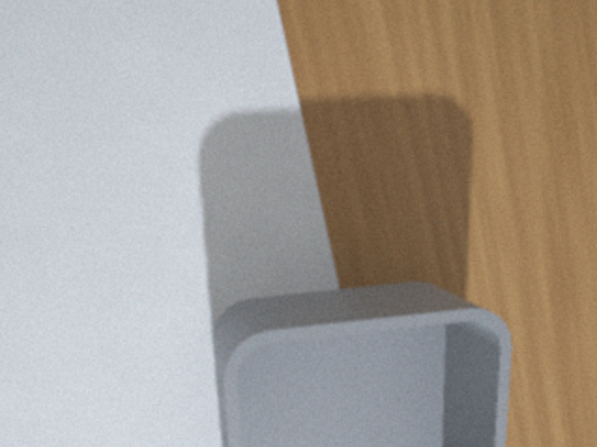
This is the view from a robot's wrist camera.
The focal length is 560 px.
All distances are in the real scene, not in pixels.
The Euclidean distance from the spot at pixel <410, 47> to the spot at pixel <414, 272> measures 68 millimeters.
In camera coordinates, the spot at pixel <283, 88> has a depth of 168 millimeters.
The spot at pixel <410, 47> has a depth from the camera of 177 millimeters.
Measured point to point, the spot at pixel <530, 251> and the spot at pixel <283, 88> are 99 millimeters apart.
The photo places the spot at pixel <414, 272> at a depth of 185 millimeters.
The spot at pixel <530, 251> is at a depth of 194 millimeters.
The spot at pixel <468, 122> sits 184 millimeters from the camera.
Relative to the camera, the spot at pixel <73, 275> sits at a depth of 159 millimeters.
